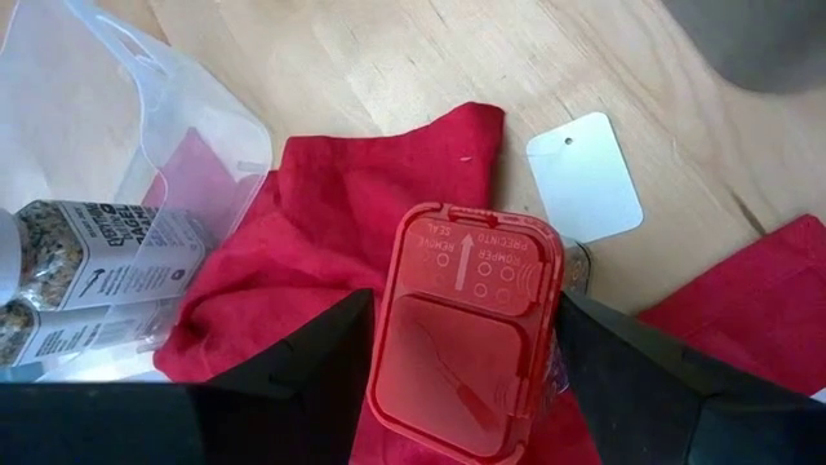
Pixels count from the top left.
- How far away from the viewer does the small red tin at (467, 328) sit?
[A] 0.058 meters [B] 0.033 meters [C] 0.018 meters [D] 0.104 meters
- [D]
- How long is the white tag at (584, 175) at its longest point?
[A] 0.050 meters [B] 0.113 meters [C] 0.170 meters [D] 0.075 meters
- [A]
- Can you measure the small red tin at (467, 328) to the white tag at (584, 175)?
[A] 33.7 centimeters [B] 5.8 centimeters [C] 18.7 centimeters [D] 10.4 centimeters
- [D]
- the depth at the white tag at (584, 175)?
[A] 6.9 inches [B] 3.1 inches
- [A]
